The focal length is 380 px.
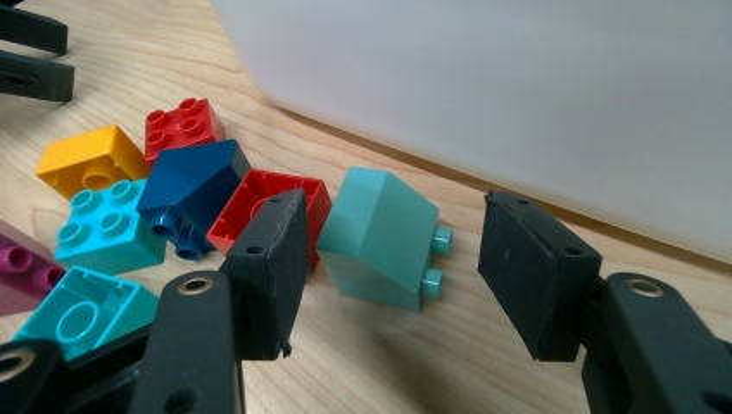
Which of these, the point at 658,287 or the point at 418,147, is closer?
the point at 658,287

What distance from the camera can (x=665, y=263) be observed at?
0.117 m

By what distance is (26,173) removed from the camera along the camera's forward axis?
204 mm

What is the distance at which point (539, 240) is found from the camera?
2.98 inches

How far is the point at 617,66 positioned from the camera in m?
0.080

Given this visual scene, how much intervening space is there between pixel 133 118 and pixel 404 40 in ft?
0.607

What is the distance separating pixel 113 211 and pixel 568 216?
169 mm

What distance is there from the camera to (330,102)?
15.3cm

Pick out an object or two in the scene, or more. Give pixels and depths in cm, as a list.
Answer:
- pale green block (380, 237): 10.7 cm

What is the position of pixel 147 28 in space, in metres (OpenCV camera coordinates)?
(-0.171, -0.140, 0.293)

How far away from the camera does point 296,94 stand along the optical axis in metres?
0.164

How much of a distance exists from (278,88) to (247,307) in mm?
122

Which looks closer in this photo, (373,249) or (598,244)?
(373,249)

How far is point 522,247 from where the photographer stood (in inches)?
3.20

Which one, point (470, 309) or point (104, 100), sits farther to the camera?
point (104, 100)

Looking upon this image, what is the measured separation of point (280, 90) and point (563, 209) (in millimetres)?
126

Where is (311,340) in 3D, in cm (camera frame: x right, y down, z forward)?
(-1.7, 4.4, 12.1)

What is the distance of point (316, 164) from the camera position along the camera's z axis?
0.169 meters
